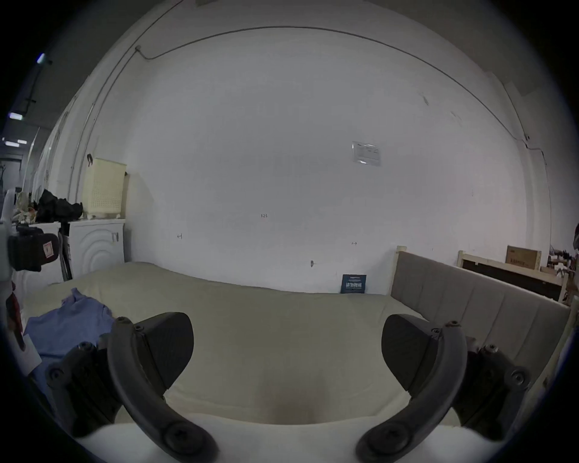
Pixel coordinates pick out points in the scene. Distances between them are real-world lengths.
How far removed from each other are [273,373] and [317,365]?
142 mm

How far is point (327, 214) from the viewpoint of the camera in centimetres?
110.1

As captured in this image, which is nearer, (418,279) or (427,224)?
(418,279)

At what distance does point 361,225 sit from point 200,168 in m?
1.222

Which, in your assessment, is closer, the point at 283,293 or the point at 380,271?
the point at 283,293

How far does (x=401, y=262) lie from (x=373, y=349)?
0.677 metres

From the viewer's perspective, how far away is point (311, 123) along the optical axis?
106.8 cm

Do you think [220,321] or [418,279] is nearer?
[220,321]

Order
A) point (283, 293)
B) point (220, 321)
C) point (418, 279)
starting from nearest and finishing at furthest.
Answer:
point (220, 321) → point (418, 279) → point (283, 293)

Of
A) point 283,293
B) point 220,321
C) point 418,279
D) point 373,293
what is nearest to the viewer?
point 220,321

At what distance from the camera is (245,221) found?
1111mm

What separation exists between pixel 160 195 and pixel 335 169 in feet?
4.452

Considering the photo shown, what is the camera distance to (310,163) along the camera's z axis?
1085mm

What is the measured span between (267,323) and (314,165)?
97.2 cm

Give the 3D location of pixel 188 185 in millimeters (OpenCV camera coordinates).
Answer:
(-751, -343, 1107)

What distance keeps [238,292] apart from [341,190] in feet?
3.024

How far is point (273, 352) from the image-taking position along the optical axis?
48.4 cm

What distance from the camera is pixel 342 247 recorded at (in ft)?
3.641

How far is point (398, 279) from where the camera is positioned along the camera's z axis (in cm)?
95.1

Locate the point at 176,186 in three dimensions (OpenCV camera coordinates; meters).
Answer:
(-0.874, -0.353, 1.109)

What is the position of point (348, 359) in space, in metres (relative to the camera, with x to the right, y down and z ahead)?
(0.196, 0.429, 0.449)

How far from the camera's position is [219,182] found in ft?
3.614

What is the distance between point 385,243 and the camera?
1.100 metres
